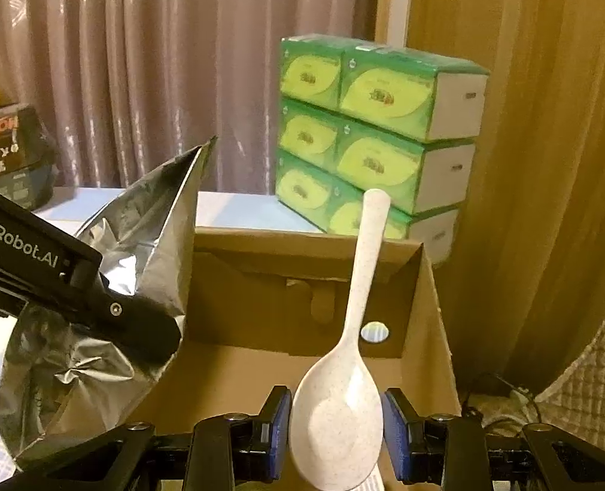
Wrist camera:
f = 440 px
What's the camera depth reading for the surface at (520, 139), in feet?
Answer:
2.0 ft
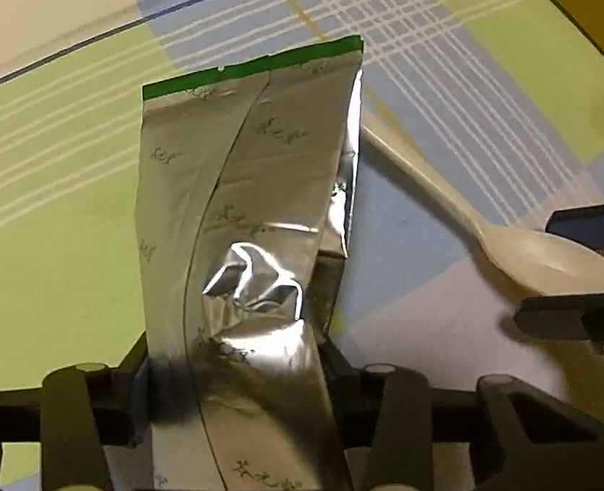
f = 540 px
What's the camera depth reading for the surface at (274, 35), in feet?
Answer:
0.8 ft
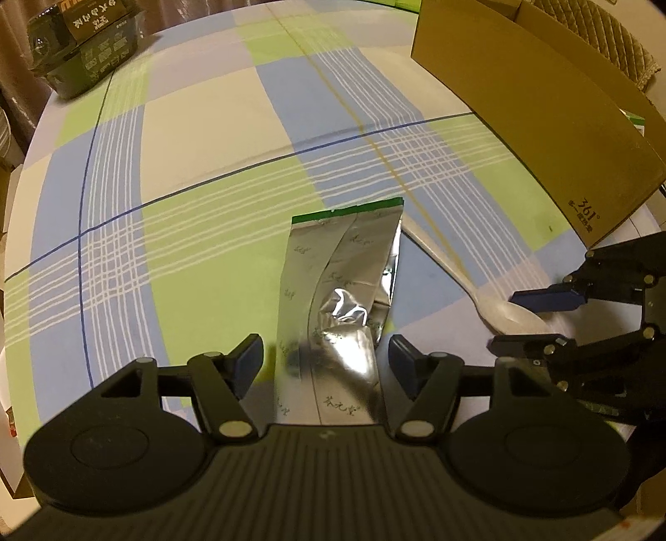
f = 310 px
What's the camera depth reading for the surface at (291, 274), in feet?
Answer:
0.6 ft
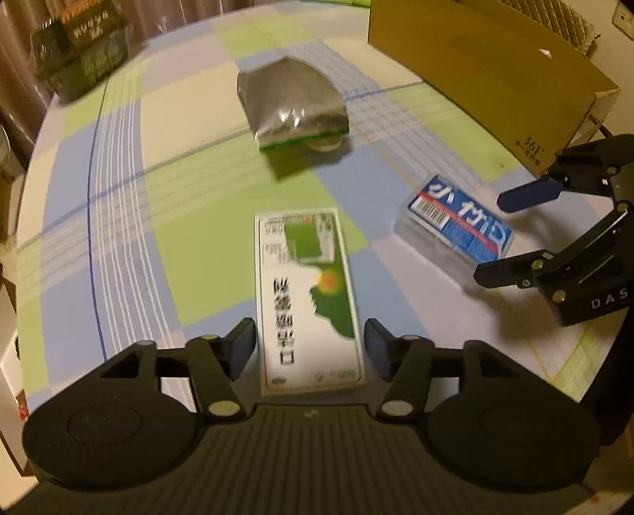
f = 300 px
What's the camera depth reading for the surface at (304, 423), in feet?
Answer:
0.2 ft
